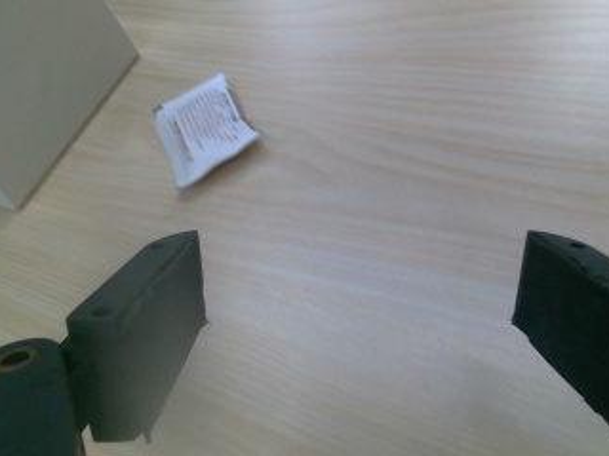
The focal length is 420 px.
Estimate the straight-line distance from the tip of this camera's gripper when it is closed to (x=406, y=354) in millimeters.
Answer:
60

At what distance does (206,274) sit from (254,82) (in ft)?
0.385

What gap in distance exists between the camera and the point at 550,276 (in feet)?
0.274

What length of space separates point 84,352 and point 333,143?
15.9 cm

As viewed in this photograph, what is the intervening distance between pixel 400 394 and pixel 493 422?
1.23 inches

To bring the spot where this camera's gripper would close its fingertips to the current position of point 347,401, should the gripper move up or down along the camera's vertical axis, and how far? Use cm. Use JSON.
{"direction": "down", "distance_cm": 5.6}

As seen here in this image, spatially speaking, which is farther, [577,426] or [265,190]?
[265,190]

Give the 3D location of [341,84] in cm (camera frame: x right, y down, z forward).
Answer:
(2.0, -7.7, 22.1)

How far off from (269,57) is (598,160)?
17.9 centimetres

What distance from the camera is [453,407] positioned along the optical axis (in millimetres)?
138

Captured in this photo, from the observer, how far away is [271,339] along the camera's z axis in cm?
16.4

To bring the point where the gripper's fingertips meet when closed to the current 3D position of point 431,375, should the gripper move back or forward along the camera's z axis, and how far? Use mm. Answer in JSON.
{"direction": "forward", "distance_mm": 33}

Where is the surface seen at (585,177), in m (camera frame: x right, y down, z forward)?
(0.116, -0.021, 0.165)

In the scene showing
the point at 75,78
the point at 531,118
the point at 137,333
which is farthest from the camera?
the point at 75,78

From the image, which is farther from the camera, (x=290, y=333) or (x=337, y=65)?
(x=337, y=65)

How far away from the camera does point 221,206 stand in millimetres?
201

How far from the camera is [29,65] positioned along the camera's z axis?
0.709 feet

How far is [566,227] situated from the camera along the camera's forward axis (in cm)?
15.8

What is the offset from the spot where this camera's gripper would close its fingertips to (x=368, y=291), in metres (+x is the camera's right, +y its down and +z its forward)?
(0.012, 0.019, 0.053)

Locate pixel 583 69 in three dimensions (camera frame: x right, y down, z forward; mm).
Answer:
(133, -76, 190)

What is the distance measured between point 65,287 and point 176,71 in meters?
0.143

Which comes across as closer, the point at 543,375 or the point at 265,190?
the point at 543,375

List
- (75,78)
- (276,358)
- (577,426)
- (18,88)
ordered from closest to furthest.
(577,426) < (276,358) < (18,88) < (75,78)

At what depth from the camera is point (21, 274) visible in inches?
8.22

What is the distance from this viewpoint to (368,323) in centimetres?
15.9

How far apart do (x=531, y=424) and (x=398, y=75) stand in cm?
16.9

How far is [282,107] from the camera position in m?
0.223
